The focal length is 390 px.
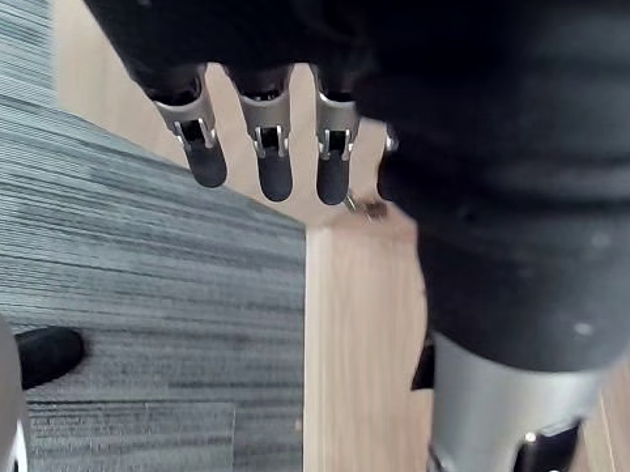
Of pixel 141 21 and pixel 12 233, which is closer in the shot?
pixel 141 21

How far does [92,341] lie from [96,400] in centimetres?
7.7

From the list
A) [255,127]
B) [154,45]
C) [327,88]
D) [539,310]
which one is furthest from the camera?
[255,127]

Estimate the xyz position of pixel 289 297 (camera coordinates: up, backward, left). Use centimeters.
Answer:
(-11.0, -69.4, 4.5)

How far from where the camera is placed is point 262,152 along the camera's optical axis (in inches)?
6.87

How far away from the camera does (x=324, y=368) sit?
0.618 meters

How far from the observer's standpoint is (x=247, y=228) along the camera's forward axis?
70.0 cm

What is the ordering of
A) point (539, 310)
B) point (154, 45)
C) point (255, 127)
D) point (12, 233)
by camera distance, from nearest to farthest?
point (539, 310) → point (154, 45) → point (255, 127) → point (12, 233)

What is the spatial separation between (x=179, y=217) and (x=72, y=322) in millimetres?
216

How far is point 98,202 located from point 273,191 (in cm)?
49.4

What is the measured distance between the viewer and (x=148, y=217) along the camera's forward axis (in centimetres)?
62.2

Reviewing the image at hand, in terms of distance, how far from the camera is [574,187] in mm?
42

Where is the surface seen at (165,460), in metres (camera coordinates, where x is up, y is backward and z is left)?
(-0.306, -0.518, 0.203)

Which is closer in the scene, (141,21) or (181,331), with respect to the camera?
(141,21)

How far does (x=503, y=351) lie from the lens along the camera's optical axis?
0.164 feet

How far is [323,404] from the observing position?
1.961 ft

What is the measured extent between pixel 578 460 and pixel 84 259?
1.994 ft

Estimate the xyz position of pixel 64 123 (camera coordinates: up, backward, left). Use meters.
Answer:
(0.165, -0.611, 0.372)

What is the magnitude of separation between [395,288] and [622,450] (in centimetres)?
46.5

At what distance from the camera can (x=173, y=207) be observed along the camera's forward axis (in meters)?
0.647

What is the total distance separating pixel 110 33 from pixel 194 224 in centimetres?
60.5

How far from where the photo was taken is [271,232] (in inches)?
28.35

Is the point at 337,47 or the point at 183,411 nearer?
the point at 337,47
